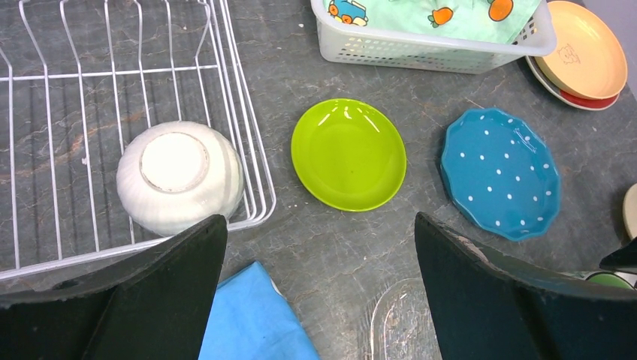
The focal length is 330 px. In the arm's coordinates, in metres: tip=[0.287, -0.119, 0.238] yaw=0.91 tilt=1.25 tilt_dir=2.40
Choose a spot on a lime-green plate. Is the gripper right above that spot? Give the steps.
Lime-green plate: pixel (348, 146)
Going straight down, the gripper lands at: (271, 268)
Gap right in the image ≈ 0.090 m
Gap up in the image ≈ 0.153 m
Image right, in the arm's axes = (cos(yaw), sin(yaw)) = (cos(0.91), sin(0.91)) = (0.614, 0.790)
Image up, in the arm's axes = (-sin(yaw), cos(yaw)) = (-0.790, 0.614)
Move = gap right · image right + gap up · image up = 0.090 · (0.614, 0.790) + 0.153 · (-0.790, 0.614) = (-0.066, 0.165) m
Target = tip + move = (0.287, -0.119) + (-0.066, 0.165) = (0.221, 0.046) m
Distance to move = √((-0.066)² + 0.165²) = 0.178 m
Lined up (within 0.02 m)? 0.178 ≥ 0.02, so no
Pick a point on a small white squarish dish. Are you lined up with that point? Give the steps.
Small white squarish dish: pixel (179, 170)
Going straight down, the gripper lands at: (271, 268)
Gap right in the image ≈ -0.090 m
Gap up in the image ≈ 0.070 m
Image right, in the arm's axes = (cos(yaw), sin(yaw)) = (cos(0.91), sin(0.91)) = (0.614, 0.790)
Image up, in the arm's axes = (-sin(yaw), cos(yaw)) = (-0.790, 0.614)
Move = gap right · image right + gap up · image up = -0.090 · (0.614, 0.790) + 0.070 · (-0.790, 0.614) = (-0.111, -0.028) m
Target = tip + move = (0.287, -0.119) + (-0.111, -0.028) = (0.176, -0.147) m
Distance to move = √((-0.111)² + (-0.028)²) = 0.114 m
Lined up (within 0.02 m)? 0.114 ≥ 0.02, so no
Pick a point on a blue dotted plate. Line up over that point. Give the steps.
Blue dotted plate: pixel (500, 176)
Going straight down, the gripper lands at: (271, 268)
Gap right in the image ≈ 0.321 m
Gap up in the image ≈ 0.132 m
Image right, in the arm's axes = (cos(yaw), sin(yaw)) = (cos(0.91), sin(0.91)) = (0.614, 0.790)
Image up, in the arm's axes = (-sin(yaw), cos(yaw)) = (-0.790, 0.614)
Move = gap right · image right + gap up · image up = 0.321 · (0.614, 0.790) + 0.132 · (-0.790, 0.614) = (0.093, 0.335) m
Target = tip + move = (0.287, -0.119) + (0.093, 0.335) = (0.380, 0.216) m
Distance to move = √(0.093² + 0.335²) = 0.348 m
Lined up already (within 0.02 m)? 0.348 ≥ 0.02, so no
